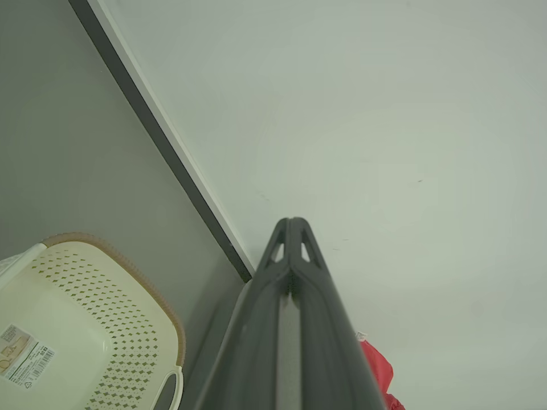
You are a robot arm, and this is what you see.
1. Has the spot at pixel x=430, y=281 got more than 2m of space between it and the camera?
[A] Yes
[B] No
[B]
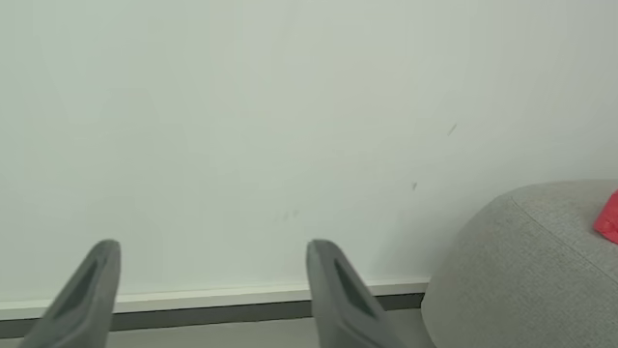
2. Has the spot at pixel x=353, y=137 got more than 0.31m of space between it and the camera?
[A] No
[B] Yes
[B]
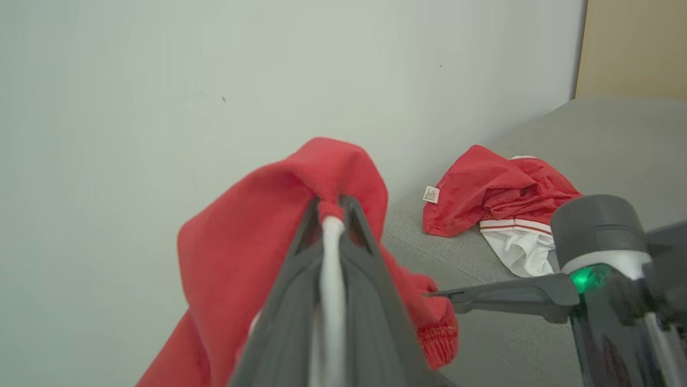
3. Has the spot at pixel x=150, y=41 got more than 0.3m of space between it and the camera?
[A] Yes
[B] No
[A]
